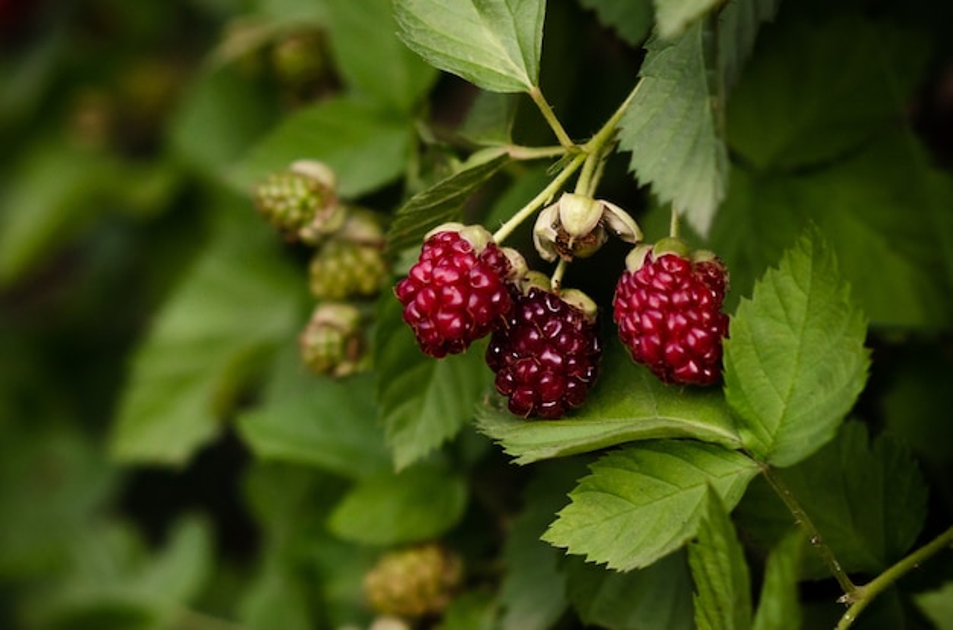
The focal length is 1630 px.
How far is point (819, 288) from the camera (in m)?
0.264
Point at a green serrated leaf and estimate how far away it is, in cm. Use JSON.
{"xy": [614, 416], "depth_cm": 27.2}
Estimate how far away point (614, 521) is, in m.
0.269
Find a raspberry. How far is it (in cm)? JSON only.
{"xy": [673, 314], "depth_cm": 26.2}
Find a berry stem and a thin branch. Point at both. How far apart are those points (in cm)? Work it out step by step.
Berry stem: pixel (568, 168), depth: about 27.6 cm
Thin branch: pixel (810, 531), depth: about 26.8 cm
Difference across the image: about 7.2 cm
Depth difference = 27.6 - 26.8 = 0.8 cm
Total distance = sqrt(difference across the image^2 + depth difference^2) = sqrt(7.2^2 + 0.8^2) = 7.2 cm
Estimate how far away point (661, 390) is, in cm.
27.5
